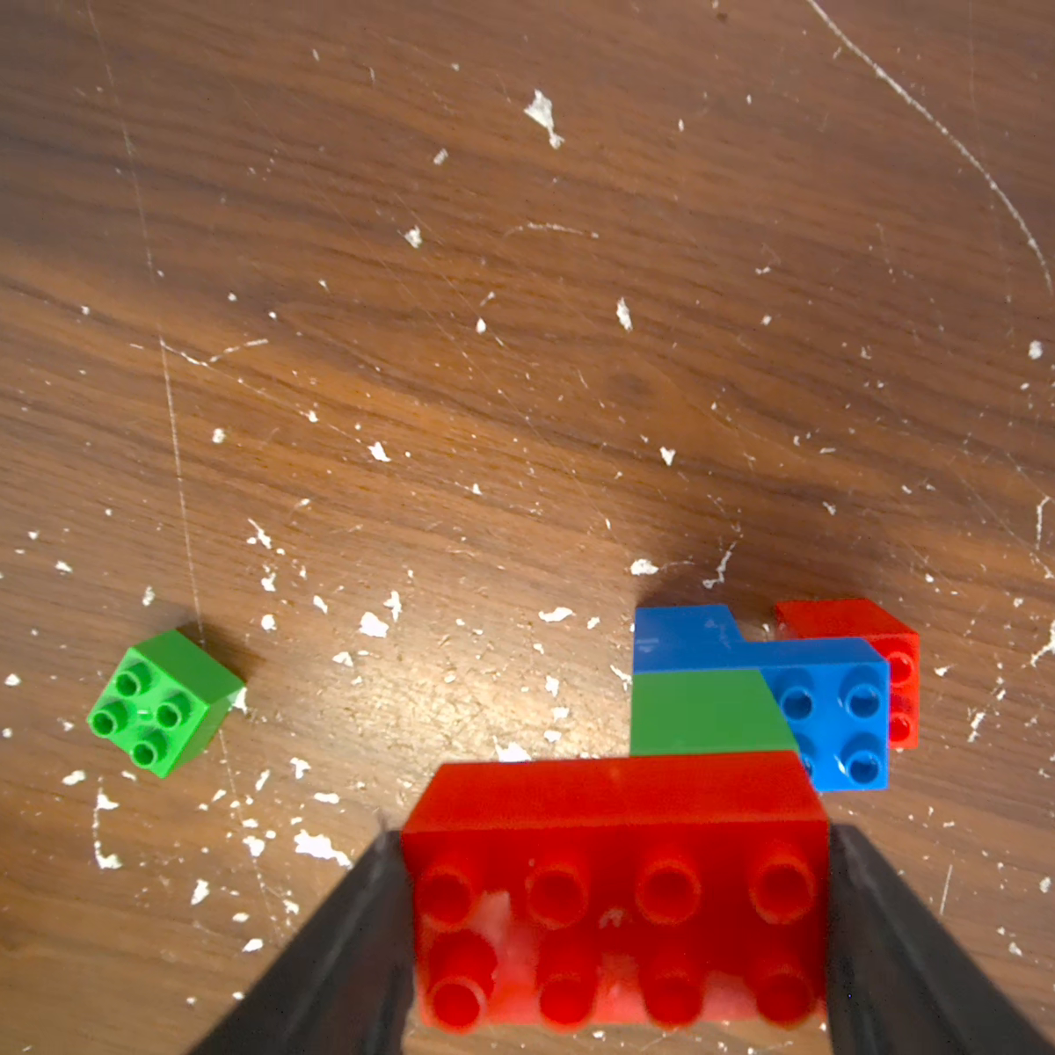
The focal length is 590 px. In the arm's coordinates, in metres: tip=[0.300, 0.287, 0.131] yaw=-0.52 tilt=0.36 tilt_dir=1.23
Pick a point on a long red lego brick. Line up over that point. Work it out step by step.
Long red lego brick: at (616, 884)
Going straight down, the gripper lands at: (605, 869)
Error right in the image ≈ 0.002 m
Error up in the image ≈ 0.006 m, after correcting for the viewing angle (in raw pixels, the point is below the landing spot)
Image right, in the arm's axes = (cos(yaw), sin(yaw)) = (cos(-0.52), sin(-0.52)) = (0.868, -0.497)
Image up, in the arm's axes = (-sin(yaw), cos(yaw)) = (0.497, 0.868)
Move = error right · image right + error up · image up = 0.002 · (0.868, -0.497) + 0.006 · (0.497, 0.868) = (0.005, 0.004) m
Goal = tip + move = (0.300, 0.287) + (0.005, 0.004) = (0.305, 0.291) m
Length of the move = √(0.005² + 0.004²) = 0.006 m
Already lined up (within 0.02 m)? 0.006 < 0.02, so yes
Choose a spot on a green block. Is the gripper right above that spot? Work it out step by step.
Green block: at (171, 694)
Going straight down, the gripper lands at: (605, 869)
Error right in the image ≈ -0.151 m
Error up in the image ≈ -0.010 m, after correcting for the viewing angle (in raw pixels, the point is above the landing spot)
Image right, in the arm's axes = (cos(yaw), sin(yaw)) = (cos(-0.52), sin(-0.52)) = (0.868, -0.497)
Image up, in the arm's axes = (-sin(yaw), cos(yaw)) = (0.497, 0.868)
Move = error right · image right + error up · image up = -0.151 · (0.868, -0.497) + (-0.010) · (0.497, 0.868) = (-0.136, 0.066) m
Goal = tip + move = (0.300, 0.287) + (-0.136, 0.066) = (0.164, 0.353) m
Length of the move = √((-0.136)² + 0.066²) = 0.151 m
Lined up (within 0.02 m)? 0.151 ≥ 0.02, so no
